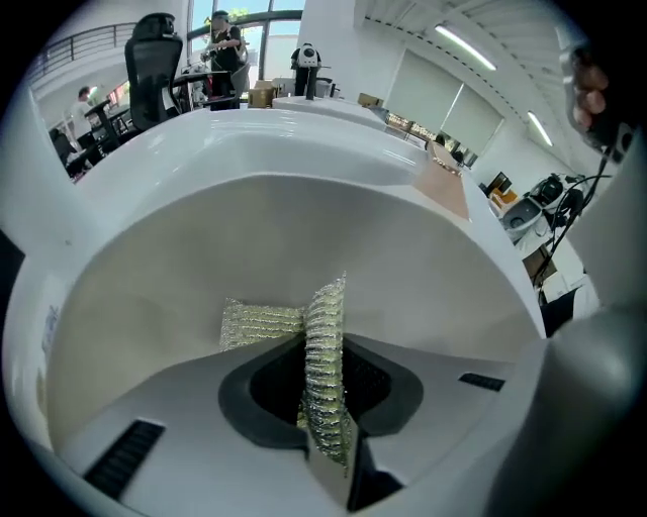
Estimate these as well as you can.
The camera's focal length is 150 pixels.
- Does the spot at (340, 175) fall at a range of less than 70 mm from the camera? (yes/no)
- no
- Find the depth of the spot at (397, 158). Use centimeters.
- 14.9 cm
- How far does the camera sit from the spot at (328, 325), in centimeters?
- 9.0 cm
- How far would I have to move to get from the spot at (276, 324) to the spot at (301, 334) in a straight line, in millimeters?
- 23 mm
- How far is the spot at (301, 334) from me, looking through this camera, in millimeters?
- 97 mm
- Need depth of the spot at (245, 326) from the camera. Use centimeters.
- 10.6 cm
